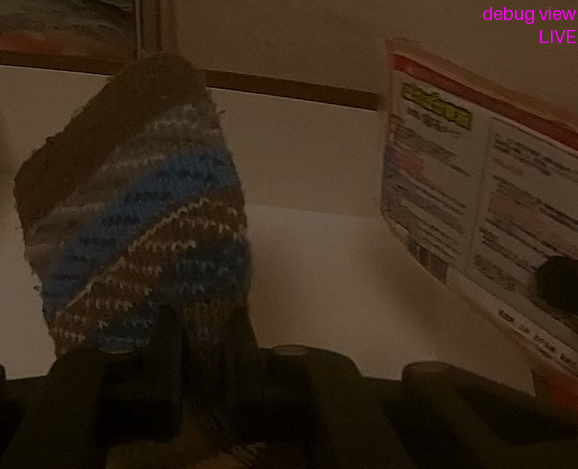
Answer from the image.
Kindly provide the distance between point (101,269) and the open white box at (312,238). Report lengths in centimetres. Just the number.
33.3

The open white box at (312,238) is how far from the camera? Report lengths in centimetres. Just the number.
47.3

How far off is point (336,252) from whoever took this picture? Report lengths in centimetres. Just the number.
46.8

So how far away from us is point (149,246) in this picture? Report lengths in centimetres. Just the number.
14.6

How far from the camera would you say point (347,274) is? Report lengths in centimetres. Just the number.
45.7

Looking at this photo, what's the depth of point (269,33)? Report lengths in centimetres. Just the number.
47.6

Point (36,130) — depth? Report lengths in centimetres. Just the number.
42.7

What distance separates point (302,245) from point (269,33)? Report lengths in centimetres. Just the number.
16.5

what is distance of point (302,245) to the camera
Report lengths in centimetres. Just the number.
46.8

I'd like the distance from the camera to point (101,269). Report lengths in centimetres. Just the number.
14.5

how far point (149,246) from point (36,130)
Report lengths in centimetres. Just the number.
32.7

